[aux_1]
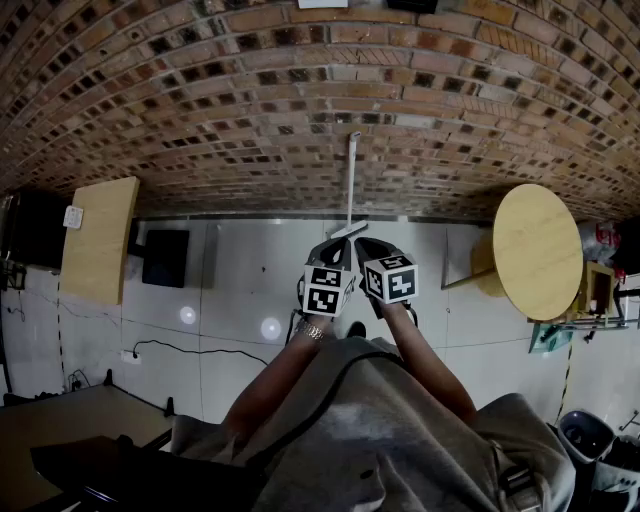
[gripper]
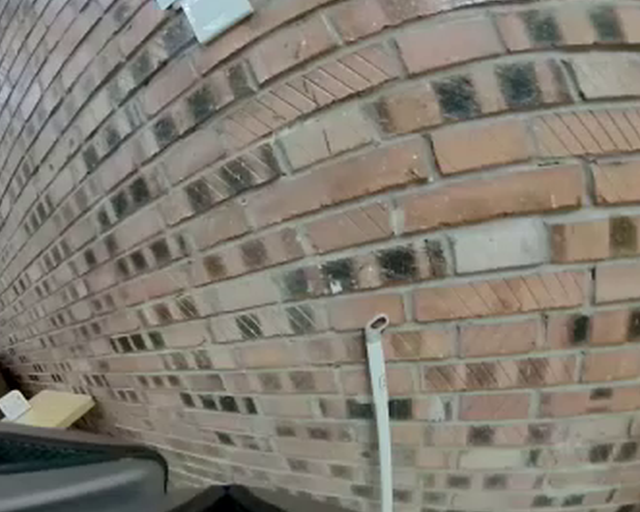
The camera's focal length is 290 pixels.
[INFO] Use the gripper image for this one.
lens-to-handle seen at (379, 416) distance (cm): 45.9
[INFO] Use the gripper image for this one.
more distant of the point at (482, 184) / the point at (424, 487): point at (424, 487)
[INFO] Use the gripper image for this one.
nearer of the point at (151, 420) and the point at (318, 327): point at (318, 327)
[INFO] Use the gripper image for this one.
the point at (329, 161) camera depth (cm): 39.8
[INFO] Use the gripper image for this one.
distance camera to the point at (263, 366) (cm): 50.5
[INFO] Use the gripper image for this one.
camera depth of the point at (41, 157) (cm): 51.6
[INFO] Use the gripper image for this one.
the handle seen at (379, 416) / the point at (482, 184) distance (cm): 37.6
